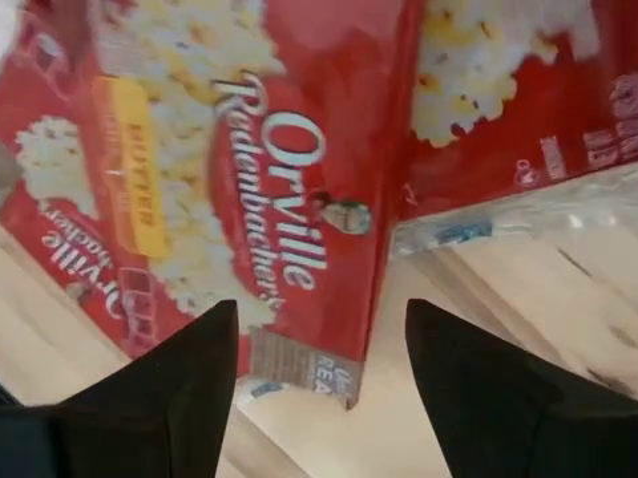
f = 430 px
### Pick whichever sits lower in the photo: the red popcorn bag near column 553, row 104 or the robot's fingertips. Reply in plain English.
The robot's fingertips are lower in the photo.

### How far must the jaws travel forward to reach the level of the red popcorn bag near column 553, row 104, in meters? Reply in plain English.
Looking down the gripper's axis, the fingertips are behind the red popcorn bag near column 553, row 104 by 0.005 metres.

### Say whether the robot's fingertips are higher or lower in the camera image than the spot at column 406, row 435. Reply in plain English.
The robot's fingertips are higher in the camera image.

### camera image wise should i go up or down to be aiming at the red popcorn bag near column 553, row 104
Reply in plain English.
In image space, the end effector points at the red popcorn bag near column 553, row 104 after moving up.

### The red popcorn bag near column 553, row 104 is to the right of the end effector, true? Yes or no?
yes

